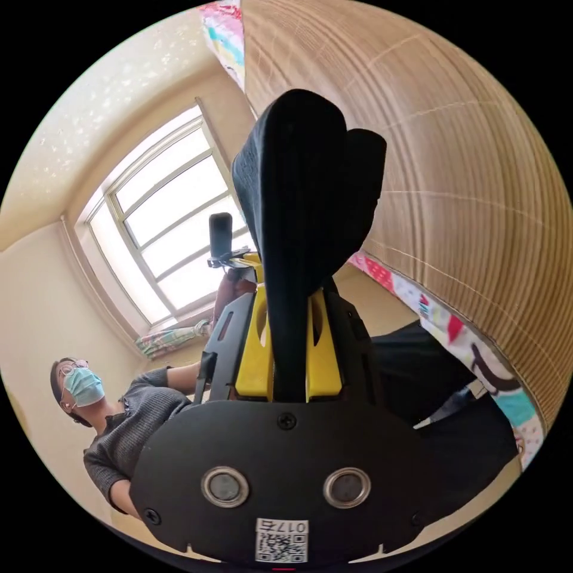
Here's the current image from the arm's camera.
In this picture, how far from the camera is point (238, 353)?
=> 7 centimeters
Quick check: how far is point (158, 244) from point (205, 304)?
=> 74 centimeters
At what distance from the camera does point (237, 233) appear?
=> 132 centimeters
